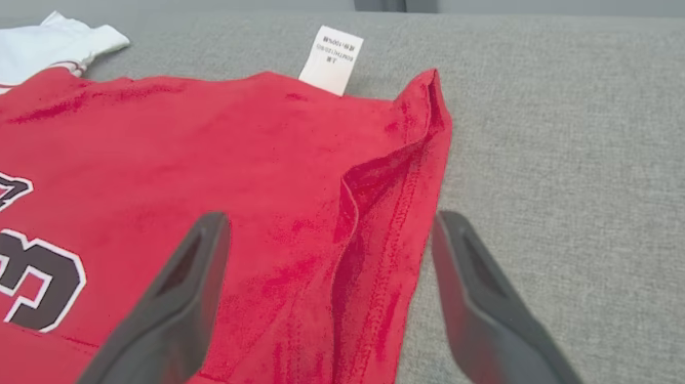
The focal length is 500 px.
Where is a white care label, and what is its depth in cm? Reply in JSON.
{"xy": [336, 47], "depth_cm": 25.9}
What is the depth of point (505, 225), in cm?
20.6
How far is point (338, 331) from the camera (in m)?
0.18
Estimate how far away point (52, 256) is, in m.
0.24
